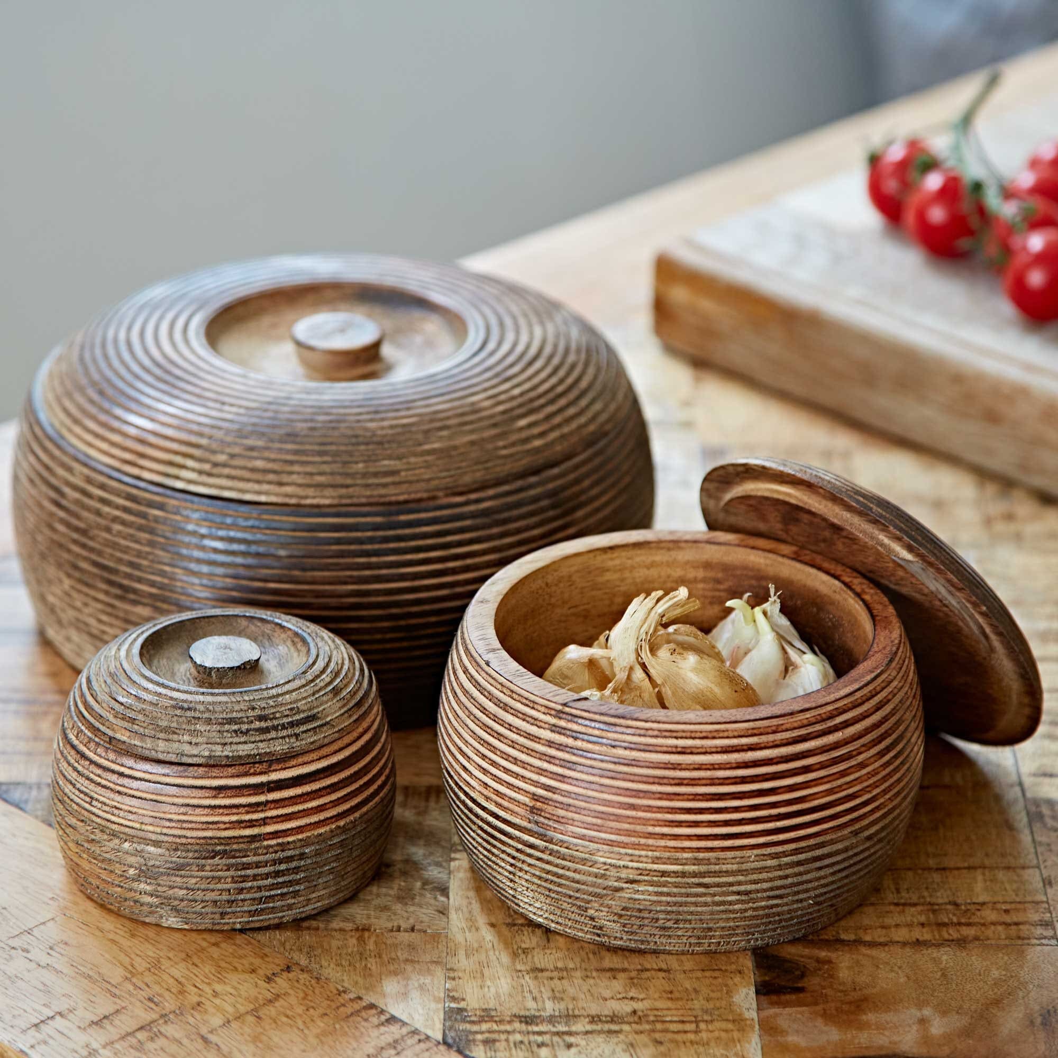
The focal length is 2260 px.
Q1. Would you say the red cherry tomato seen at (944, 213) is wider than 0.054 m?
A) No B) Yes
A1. A

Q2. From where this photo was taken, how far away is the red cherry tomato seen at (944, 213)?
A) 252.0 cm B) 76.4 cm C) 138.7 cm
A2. B

